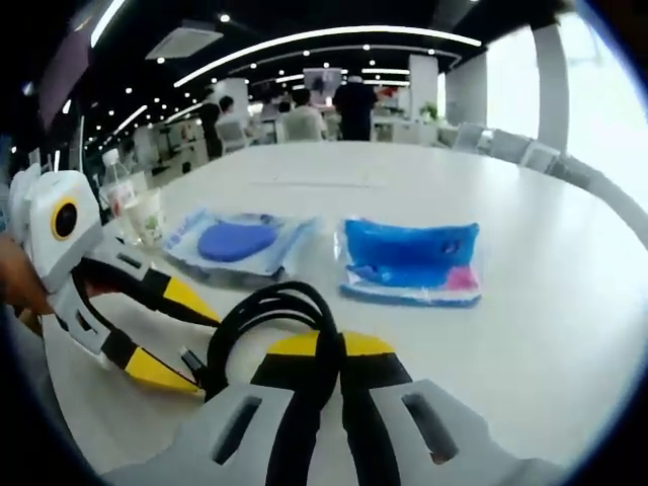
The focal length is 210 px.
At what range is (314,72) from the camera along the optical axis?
8.120 feet

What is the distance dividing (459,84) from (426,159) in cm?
523.2

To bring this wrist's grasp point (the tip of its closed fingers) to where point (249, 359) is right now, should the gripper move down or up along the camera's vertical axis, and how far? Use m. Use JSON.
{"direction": "down", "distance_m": 0.031}

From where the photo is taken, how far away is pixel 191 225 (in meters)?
0.27

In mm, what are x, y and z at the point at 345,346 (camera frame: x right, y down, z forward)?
(8, 51, 93)

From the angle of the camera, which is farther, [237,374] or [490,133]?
[490,133]

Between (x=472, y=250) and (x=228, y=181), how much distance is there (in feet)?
1.77

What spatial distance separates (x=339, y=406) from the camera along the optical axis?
0.10 metres

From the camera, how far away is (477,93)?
2831mm

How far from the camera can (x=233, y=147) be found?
8.417 ft

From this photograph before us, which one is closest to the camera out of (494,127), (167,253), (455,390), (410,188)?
(455,390)

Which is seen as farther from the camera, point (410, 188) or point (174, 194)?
point (174, 194)

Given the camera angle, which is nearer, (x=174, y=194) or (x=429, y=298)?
(x=429, y=298)

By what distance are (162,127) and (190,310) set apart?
5506mm

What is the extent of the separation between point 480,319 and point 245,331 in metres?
0.19

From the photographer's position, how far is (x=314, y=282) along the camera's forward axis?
194mm

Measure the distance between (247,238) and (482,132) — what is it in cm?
274.0

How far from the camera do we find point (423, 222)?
0.892 ft

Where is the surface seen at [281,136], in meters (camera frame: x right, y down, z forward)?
(-0.799, -1.755, 3.320)

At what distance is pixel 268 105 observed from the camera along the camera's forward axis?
9.784 feet

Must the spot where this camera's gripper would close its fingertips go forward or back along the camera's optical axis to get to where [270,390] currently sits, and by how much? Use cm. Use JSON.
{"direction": "back", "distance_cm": 6.8}

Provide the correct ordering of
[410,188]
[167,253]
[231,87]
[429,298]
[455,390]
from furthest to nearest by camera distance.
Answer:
1. [231,87]
2. [410,188]
3. [167,253]
4. [429,298]
5. [455,390]

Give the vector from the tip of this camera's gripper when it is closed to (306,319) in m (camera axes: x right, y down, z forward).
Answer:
(-0.028, 0.004, 0.024)

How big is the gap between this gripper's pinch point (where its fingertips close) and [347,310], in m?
0.04

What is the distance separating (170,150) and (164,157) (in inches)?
8.50

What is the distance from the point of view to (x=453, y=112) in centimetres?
400.6

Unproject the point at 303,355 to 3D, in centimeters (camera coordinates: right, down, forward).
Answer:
(-1.1, 5.2, 8.5)
